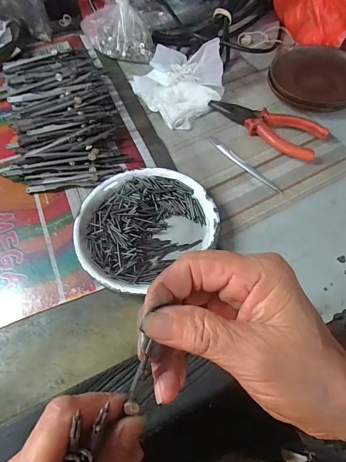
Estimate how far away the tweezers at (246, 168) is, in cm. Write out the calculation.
Edges: (210, 139), (279, 192)
Physical span parallel to the image plane ≈ 9.7 cm
Apparent span = √((279 - 210)² + (192 - 139)²) = 87 px
Focal length ≈ 310 px
Distance = focal length × physical span / apparent span = 310 × 9.7 / 87 = 34.6 cm
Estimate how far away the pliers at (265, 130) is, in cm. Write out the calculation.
Edges: (209, 103), (329, 136)
Physical span parallel to the image plane ≈ 14.7 cm
Apparent span = √((329 - 209)² + (136 - 103)²) = 124 px
Distance = focal length × physical span / apparent span = 310 × 14.7 / 124 = 36.8 cm
